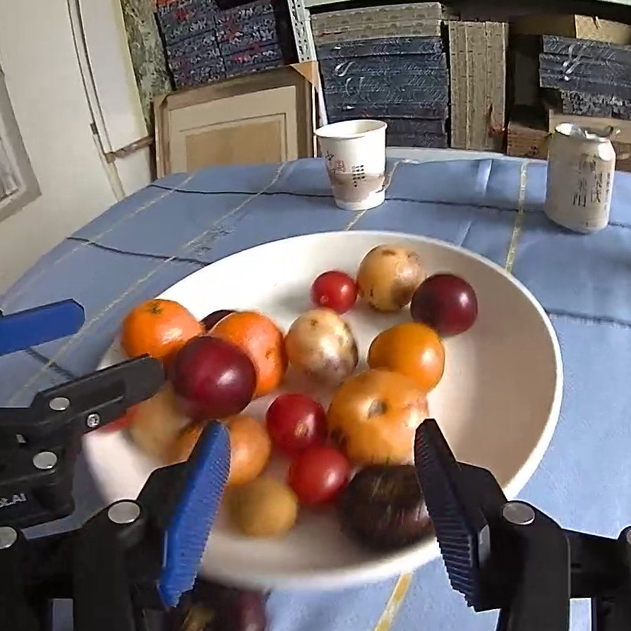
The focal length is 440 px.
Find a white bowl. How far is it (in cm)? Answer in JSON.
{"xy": [495, 404], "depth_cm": 20.4}
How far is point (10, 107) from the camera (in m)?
0.960
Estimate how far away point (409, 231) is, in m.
0.392
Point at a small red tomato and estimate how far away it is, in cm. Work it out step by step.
Position in the image: (319, 471)
Opposite edges: (294, 492), (346, 457)
Size in the image = sqrt((346 - 294)**2 + (492 - 457)**2) = 63 px
Real size ~ 2.6 cm
Distance from the camera = focal length * real size / size in the image = 440 * 2.6 / 63 = 18.2 cm
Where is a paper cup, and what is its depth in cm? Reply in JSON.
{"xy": [350, 145], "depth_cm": 39.6}
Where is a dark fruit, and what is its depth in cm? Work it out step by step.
Position in the image: (445, 301)
Opposite edges: (419, 287), (474, 321)
Size in the image = sqrt((474 - 419)**2 + (321 - 287)**2) = 65 px
Real size ~ 3.8 cm
Distance from the camera = focal length * real size / size in the image = 440 * 3.8 / 65 = 25.7 cm
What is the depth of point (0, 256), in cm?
104.7
